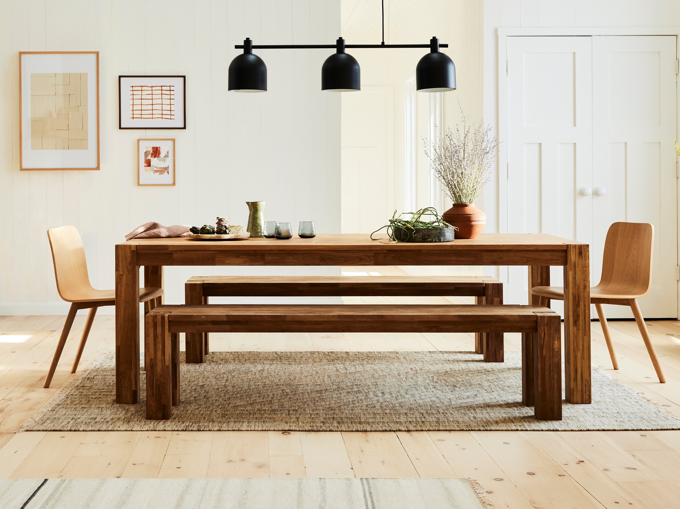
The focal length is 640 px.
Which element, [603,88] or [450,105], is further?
[450,105]

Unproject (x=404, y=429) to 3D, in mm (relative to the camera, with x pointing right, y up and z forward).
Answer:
(249, -672, 2463)

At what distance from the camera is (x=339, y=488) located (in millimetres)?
1938

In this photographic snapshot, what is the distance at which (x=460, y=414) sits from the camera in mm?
2633

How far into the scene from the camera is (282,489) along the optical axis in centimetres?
193

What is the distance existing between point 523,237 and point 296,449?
1.54 m

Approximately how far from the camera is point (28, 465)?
212 cm

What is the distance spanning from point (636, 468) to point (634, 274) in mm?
1521

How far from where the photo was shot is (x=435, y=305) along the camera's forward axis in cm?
287

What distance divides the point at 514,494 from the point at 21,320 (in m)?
4.17

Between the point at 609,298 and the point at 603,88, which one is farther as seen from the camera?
the point at 603,88

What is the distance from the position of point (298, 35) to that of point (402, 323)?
11.0 feet

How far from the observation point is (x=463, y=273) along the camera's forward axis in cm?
567

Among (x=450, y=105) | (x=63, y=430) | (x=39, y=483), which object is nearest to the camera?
(x=39, y=483)

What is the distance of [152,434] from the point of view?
240 cm

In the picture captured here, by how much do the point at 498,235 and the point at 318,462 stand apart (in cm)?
160

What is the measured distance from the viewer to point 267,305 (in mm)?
2938

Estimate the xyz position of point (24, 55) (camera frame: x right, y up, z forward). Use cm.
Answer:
(-244, 155, 498)

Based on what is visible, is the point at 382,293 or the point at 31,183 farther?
the point at 31,183

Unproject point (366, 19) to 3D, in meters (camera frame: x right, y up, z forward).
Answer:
(0.32, 2.81, 7.68)

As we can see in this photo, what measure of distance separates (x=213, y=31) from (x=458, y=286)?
3.02 metres

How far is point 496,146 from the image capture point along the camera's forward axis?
473 centimetres

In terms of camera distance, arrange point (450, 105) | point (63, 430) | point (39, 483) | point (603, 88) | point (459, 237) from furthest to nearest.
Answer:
1. point (450, 105)
2. point (603, 88)
3. point (459, 237)
4. point (63, 430)
5. point (39, 483)
